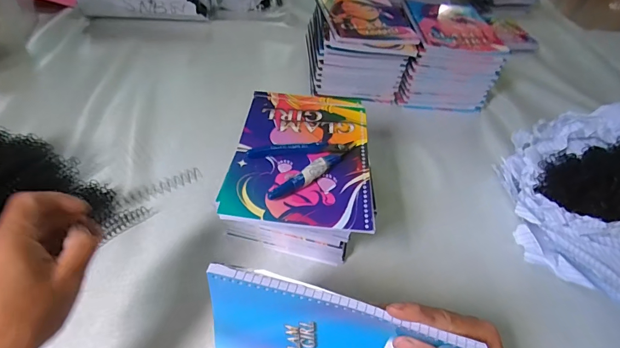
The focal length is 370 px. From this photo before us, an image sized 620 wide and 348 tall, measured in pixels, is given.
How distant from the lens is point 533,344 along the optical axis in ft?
1.310

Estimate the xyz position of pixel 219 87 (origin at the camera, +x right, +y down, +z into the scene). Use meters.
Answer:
(-0.172, -0.165, 0.711)

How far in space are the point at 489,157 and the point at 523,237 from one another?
0.530ft

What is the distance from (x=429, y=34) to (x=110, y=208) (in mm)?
573

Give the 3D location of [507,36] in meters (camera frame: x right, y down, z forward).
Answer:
(0.489, -0.340, 0.925)

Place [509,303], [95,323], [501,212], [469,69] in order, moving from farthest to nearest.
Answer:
1. [469,69]
2. [501,212]
3. [509,303]
4. [95,323]

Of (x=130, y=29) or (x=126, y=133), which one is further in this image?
(x=130, y=29)

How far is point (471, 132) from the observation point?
67.5 centimetres

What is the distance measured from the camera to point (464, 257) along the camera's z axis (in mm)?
467

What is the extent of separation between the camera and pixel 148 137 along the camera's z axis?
0.581 m

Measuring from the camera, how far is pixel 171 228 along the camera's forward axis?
0.459 metres

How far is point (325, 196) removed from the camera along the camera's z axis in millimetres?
375

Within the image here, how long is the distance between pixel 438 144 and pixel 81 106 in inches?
23.59

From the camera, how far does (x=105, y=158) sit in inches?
21.05

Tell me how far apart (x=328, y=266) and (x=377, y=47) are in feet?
1.240

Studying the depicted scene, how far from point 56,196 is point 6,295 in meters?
0.077

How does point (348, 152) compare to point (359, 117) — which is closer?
point (348, 152)

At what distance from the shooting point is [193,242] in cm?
45.0

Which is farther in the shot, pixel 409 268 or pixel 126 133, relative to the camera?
pixel 126 133

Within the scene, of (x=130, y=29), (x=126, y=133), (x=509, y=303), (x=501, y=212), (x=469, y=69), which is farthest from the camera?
(x=130, y=29)

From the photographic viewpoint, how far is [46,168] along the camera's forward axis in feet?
1.525

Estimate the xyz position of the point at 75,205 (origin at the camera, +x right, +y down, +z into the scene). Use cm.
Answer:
(-18.4, 2.5, 29.4)

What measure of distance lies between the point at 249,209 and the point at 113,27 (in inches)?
26.05
